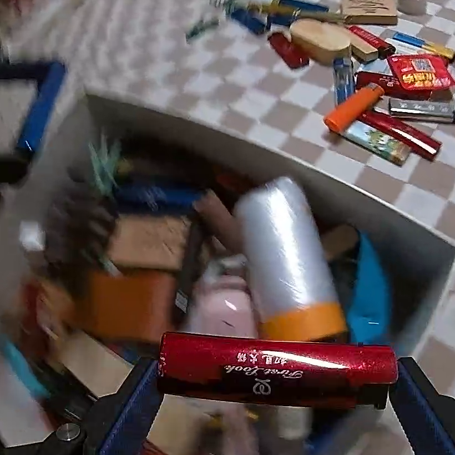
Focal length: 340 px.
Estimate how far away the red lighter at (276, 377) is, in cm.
11.2
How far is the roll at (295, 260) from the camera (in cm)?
17.6
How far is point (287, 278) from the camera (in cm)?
16.3
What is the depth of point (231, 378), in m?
0.106
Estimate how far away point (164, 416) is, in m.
0.188
